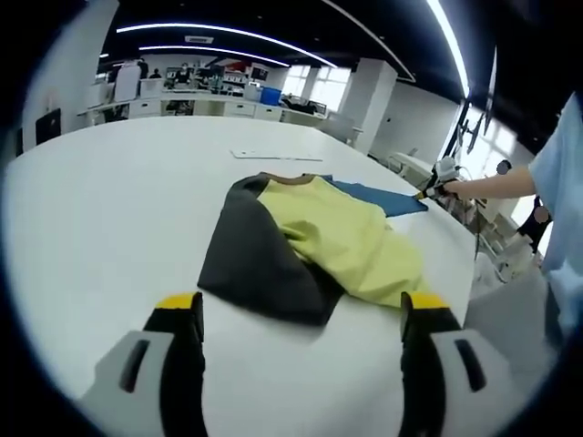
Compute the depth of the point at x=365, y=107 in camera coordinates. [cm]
I'd say 368.9 cm.
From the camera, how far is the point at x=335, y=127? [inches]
Close to 109.4 in.
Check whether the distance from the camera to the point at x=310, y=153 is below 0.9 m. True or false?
True.
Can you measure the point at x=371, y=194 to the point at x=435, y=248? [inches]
Estimated: 8.6 in.
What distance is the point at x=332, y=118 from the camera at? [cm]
About 278.1 cm from the camera.
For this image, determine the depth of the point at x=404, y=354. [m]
That's 0.064 m.
